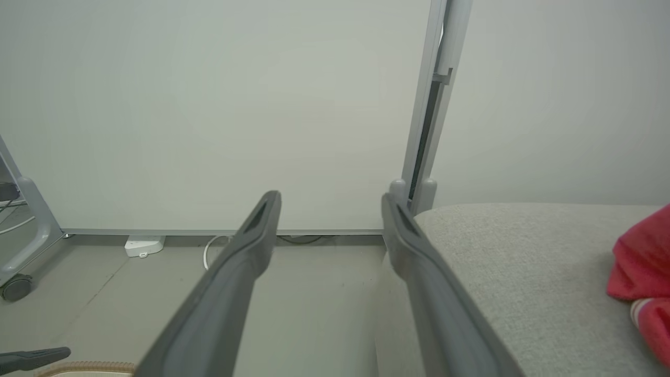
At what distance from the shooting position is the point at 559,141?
23.35 inches

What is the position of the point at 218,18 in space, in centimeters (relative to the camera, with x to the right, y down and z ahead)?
(-20.9, -30.8, 45.7)

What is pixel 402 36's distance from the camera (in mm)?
480

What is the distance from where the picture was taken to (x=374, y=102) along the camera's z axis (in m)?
0.542

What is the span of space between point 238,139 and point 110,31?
0.301m

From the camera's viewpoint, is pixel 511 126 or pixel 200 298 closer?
pixel 200 298

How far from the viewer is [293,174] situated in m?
0.621

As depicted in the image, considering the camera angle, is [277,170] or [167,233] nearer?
[277,170]

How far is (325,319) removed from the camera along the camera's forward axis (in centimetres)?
57.1

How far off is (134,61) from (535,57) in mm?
801

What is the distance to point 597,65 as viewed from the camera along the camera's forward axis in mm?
506

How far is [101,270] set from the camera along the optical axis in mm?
660

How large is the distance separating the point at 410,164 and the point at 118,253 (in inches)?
33.45

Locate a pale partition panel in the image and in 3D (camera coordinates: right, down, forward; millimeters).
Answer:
[210,104], at (-258, -173, 533)

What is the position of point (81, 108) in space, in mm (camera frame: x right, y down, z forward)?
(-541, -169, 525)

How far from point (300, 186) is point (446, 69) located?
0.413m

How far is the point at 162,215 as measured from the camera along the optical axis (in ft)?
2.197

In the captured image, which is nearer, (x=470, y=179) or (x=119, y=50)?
(x=119, y=50)
